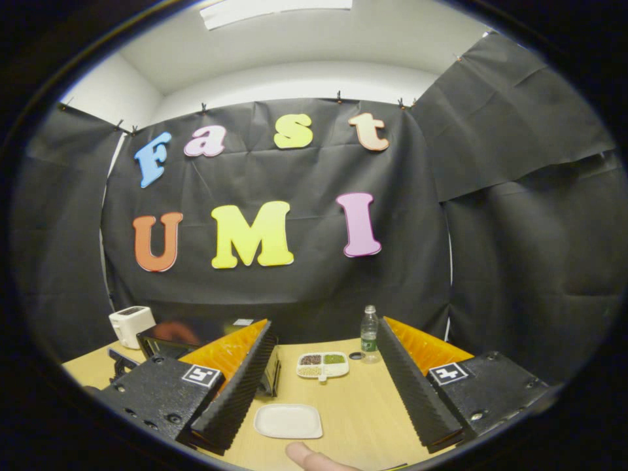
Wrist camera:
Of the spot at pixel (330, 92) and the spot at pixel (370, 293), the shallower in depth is the spot at pixel (370, 293).
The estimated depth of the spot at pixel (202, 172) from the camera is 35 inches.
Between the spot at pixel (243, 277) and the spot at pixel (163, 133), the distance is 43 inches.
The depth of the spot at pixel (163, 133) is 34 inches.
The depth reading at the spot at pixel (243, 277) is 34 inches.
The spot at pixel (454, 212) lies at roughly 33 inches from the camera.
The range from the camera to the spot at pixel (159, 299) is 30 inches.
